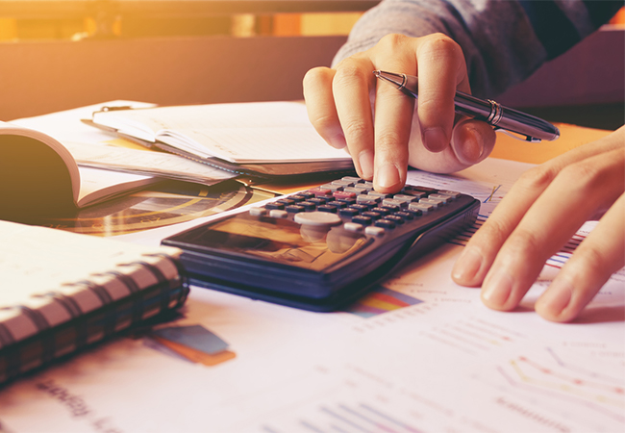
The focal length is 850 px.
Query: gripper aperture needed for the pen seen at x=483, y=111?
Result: About 1.1cm.
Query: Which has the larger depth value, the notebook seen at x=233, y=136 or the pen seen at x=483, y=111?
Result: The notebook.
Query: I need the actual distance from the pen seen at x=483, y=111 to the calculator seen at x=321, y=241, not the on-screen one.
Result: About 15.0cm.
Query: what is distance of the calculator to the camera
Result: About 31.8cm.
